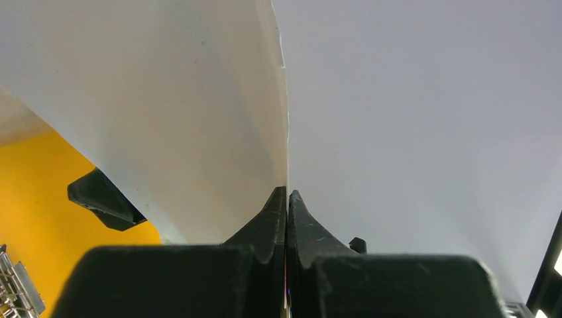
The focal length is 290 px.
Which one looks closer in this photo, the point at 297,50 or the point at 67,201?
the point at 67,201

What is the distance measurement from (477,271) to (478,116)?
762 mm

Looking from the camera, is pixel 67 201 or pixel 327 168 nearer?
pixel 67 201

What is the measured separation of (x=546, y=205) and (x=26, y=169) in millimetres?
1036

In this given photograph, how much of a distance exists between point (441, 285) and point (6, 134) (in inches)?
16.02

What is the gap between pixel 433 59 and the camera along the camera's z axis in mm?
613

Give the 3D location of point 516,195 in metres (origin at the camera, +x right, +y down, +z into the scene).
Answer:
(0.584, 0.091, 0.716)

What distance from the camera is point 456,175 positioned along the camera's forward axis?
2.349ft

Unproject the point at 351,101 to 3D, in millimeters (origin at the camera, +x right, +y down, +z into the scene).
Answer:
(153, -133, 664)

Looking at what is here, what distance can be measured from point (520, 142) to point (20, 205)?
919 millimetres

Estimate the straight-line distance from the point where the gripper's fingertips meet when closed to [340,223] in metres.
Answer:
0.688

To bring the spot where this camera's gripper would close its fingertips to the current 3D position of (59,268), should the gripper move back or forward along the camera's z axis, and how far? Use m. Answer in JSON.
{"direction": "forward", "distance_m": 0.209}

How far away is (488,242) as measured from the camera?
2.545 feet

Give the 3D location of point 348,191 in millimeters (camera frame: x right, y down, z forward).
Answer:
(165, 87, 759)

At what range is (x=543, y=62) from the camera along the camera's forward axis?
1.952 ft

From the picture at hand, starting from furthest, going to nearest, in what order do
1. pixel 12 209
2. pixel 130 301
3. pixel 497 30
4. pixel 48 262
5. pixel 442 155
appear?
pixel 442 155, pixel 497 30, pixel 48 262, pixel 12 209, pixel 130 301

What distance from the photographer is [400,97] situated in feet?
2.135

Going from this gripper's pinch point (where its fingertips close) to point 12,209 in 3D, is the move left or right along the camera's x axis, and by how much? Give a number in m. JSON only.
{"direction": "left", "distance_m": 0.292}

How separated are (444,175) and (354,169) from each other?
22.7cm

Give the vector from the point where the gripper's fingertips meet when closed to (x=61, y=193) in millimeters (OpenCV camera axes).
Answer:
(-282, 24, 207)

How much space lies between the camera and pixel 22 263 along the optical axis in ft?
0.955

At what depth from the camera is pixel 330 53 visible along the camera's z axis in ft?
2.043

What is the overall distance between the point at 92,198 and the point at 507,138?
2.658ft

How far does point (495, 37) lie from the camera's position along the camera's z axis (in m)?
0.586

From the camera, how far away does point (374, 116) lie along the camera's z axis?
0.675 metres

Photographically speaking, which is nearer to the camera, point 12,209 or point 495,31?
point 12,209

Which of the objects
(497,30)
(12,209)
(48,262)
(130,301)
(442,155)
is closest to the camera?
(130,301)
